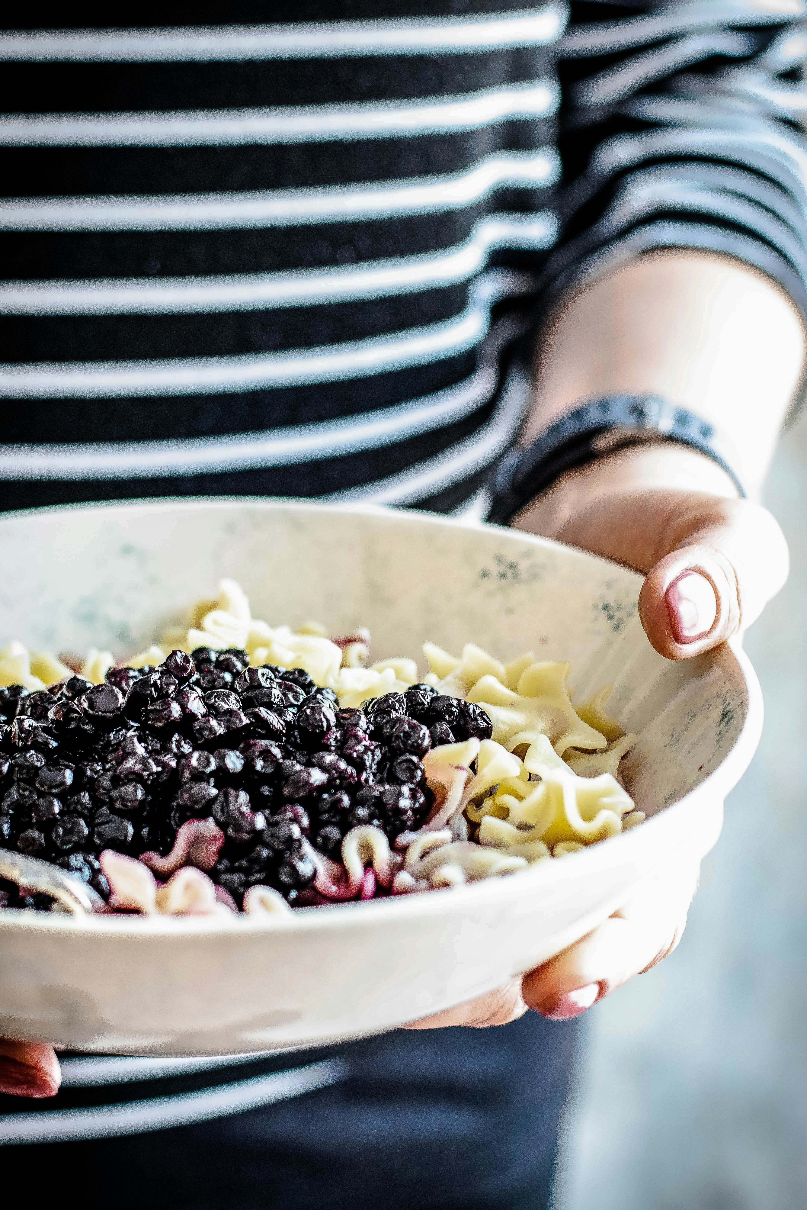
Along the camera's viewing axis, the spot at pixel column 334, row 12 is 0.402 m out.
The camera sees the black bracelet at a depth of 0.418 m.
The spot at pixel column 297, row 115 is at a depth of 0.405 m.
